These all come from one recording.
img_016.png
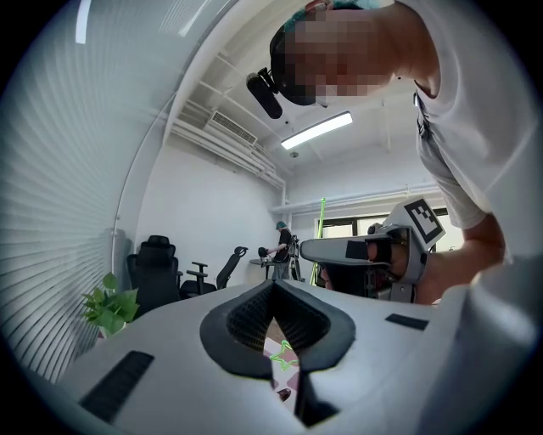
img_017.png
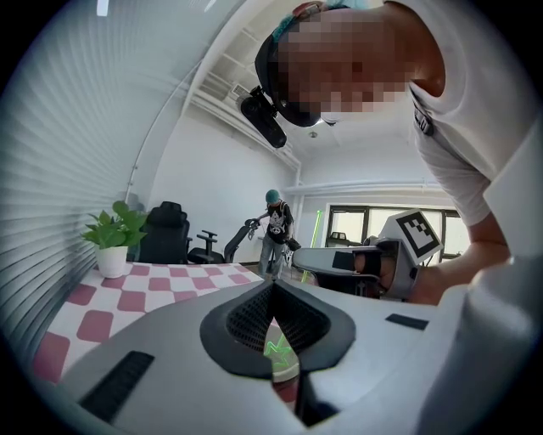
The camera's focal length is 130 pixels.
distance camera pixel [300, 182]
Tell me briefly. Roughly 3.32 m from the viewpoint.
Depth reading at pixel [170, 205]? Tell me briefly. 1.60 m, roughly.
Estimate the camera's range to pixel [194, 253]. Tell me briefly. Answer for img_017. The camera is 1.47 m from pixel [194, 253].
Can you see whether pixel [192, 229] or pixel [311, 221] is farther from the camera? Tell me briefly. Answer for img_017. I'd go with pixel [311, 221].
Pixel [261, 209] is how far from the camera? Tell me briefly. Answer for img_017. 3.00 m.
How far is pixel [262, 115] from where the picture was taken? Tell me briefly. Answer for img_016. It's about 2.10 m away.
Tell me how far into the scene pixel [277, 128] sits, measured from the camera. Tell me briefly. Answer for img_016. Around 2.39 m.
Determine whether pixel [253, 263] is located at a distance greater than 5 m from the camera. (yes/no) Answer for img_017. No.
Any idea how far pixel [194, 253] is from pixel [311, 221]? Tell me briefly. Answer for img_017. Straight line: 2.72 m.
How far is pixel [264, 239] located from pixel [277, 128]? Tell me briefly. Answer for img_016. Looks like 2.64 m.
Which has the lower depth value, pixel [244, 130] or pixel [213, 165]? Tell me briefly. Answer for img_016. It's pixel [244, 130].
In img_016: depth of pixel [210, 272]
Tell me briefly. 2.11 m from the camera.
